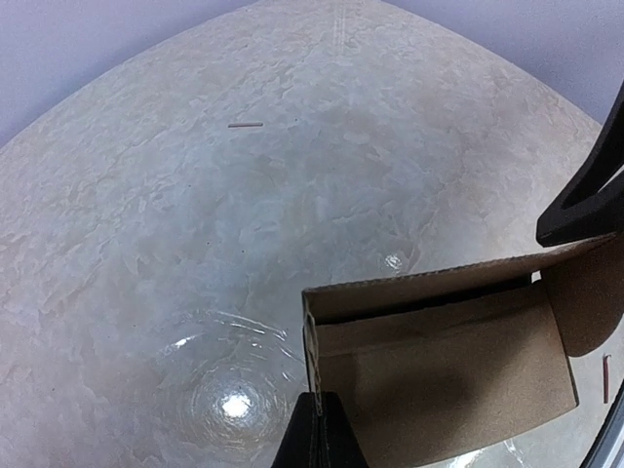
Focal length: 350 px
Input: How far into the scene is the surface at x=262, y=218, counting from the camera? [cm]
Output: 27.2 cm.
Input: how far is it the surface at x=480, y=68 to the surface at x=287, y=154
[cm]
Output: 30.6 cm.
Input: Quick one: depth of the surface at x=480, y=68? [cm]
Output: 39.4 cm.
Input: Straight-line distance, the surface at x=542, y=361 to the surface at x=262, y=218? [cm]
Output: 21.8 cm.
Input: Given the surface at x=343, y=374 and the surface at x=430, y=255, return the one closer to the camera.
Output: The surface at x=343, y=374.
Input: distance from the surface at x=40, y=330 to the surface at x=343, y=374? [cm]
Output: 26.7 cm.
Input: In this picture, how far from the camera is the surface at x=542, y=361? [cm]
Output: 11.0 cm.
Input: If I'm looking through this camera, how far away is the surface at x=40, y=330? [cm]
Output: 22.1 cm.
